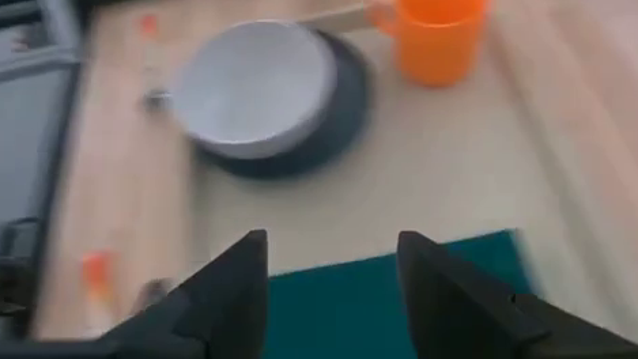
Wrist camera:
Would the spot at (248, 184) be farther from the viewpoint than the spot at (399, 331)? Yes.
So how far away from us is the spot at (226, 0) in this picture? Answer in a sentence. Along the camera's viewing axis, the spot at (226, 0) is 58.6 cm out.
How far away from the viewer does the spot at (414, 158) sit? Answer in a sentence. The spot at (414, 158) sits 42.6 cm from the camera.
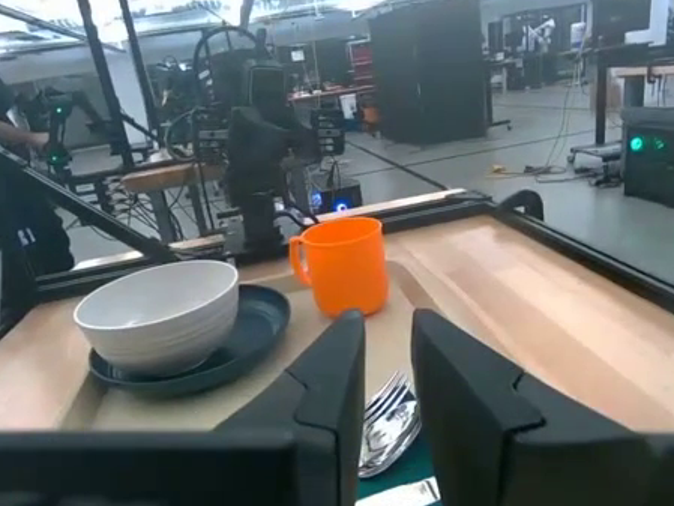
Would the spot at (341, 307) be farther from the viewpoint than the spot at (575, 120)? No.
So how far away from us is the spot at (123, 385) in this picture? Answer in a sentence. Along the camera's viewing axis, the spot at (123, 385) is 40.9 cm out.
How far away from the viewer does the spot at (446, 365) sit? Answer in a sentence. The spot at (446, 365) sits 8.5 cm from the camera.
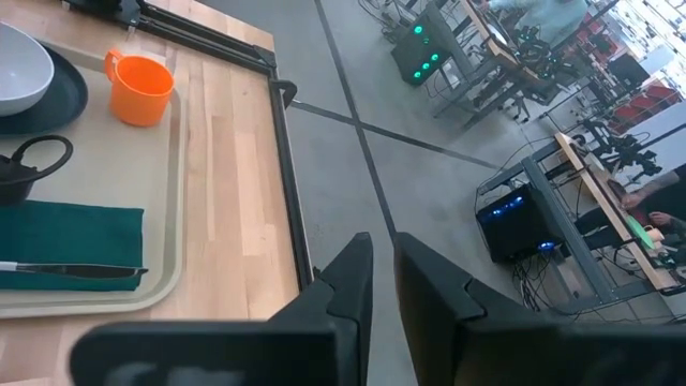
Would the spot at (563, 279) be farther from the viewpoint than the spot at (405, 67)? No.
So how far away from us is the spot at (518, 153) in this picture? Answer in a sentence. Along the camera's viewing axis, the spot at (518, 153) is 474.3 cm out.
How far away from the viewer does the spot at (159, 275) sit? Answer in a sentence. The spot at (159, 275) sits 50.7 cm from the camera.
